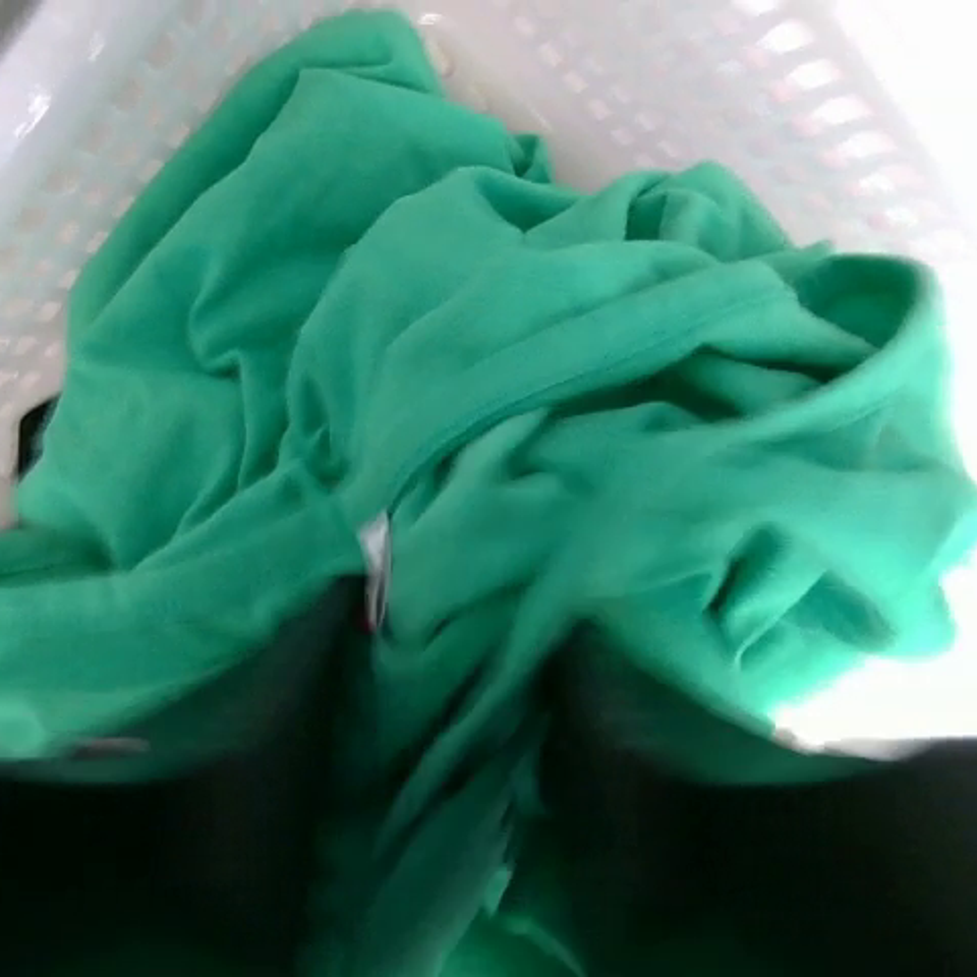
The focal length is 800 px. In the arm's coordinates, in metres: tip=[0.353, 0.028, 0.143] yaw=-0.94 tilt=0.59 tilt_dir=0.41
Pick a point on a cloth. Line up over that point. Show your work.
Cloth: at (642, 422)
Where the gripper would land: (437, 593)
Offset right in the picture ≈ 0.028 m
Offset up in the picture ≈ 0.037 m
Picture right, in the arm's axes = (cos(yaw), sin(yaw)) = (cos(-0.94), sin(-0.94)) = (0.590, -0.808)
Picture up, in the arm's axes = (-sin(yaw), cos(yaw)) = (0.808, 0.590)
Move = offset right × picture right + offset up × picture up = 0.028 × (0.590, -0.808) + 0.037 × (0.808, 0.590) = (0.046, -0.001) m
Target = tip + move = (0.353, 0.028) + (0.046, -0.001) = (0.399, 0.027) m
Length of the move = √(0.046² + (-0.001)²) = 0.046 m
Lined up already (within 0.02 m)? 0.046 ≥ 0.02, so no
